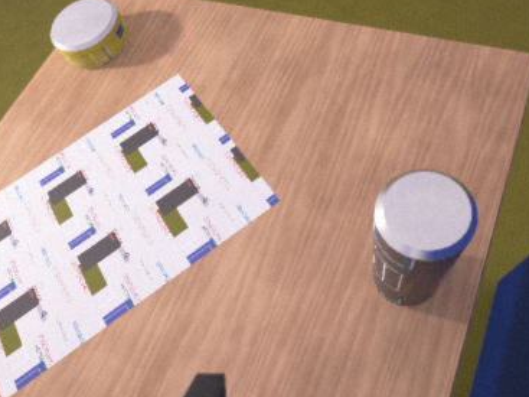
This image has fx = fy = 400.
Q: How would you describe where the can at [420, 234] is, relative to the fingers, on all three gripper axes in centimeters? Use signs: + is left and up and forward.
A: [-3.1, +1.6, +9.5]
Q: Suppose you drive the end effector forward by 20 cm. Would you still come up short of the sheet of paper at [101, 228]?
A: yes
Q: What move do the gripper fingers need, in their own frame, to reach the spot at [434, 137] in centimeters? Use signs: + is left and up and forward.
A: [-9.6, +4.2, +28.4]
